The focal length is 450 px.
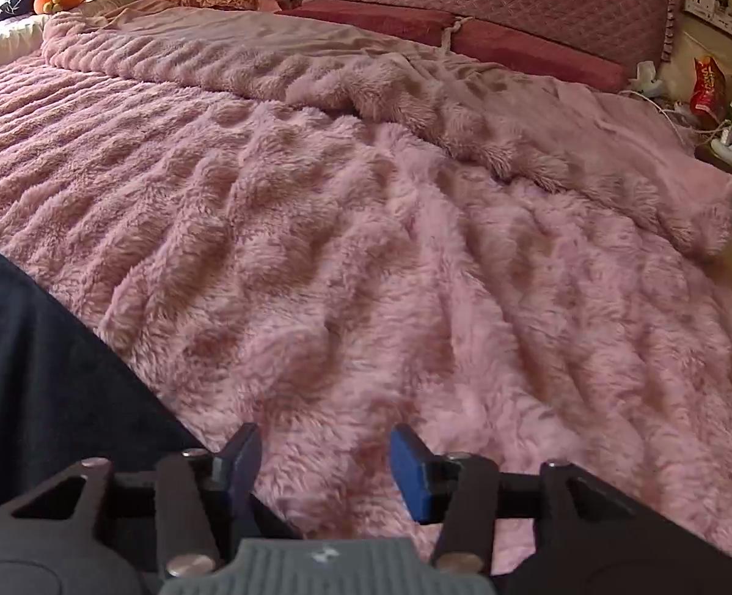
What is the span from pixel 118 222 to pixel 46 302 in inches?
4.49

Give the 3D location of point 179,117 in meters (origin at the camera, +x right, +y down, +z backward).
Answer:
(-0.262, -0.264, -0.587)

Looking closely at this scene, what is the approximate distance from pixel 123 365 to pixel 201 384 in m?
0.05

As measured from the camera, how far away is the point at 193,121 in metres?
0.56

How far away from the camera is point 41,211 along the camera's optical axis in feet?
1.25

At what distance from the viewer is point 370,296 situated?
330 millimetres

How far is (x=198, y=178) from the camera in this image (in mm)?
425

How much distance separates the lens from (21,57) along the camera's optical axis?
1025 millimetres

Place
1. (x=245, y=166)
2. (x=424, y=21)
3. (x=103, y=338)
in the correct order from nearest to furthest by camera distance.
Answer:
(x=103, y=338), (x=245, y=166), (x=424, y=21)

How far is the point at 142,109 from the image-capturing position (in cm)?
61.2

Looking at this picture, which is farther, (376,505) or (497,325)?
(497,325)

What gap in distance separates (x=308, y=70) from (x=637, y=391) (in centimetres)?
62.3

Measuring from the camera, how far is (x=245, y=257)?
344 millimetres

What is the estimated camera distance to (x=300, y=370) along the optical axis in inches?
10.49

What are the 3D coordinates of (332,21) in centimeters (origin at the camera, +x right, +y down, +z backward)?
(-9.3, -93.2, -134.3)

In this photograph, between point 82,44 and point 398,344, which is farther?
point 82,44

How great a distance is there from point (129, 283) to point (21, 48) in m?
1.45

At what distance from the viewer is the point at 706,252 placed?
46.5 cm

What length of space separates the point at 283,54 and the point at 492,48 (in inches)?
31.71

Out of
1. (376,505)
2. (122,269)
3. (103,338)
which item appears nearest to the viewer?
(376,505)

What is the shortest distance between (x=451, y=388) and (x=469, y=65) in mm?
780

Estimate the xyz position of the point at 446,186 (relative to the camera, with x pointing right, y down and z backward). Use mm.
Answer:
(85, -116, -466)

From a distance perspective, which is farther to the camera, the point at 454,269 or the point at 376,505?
the point at 454,269
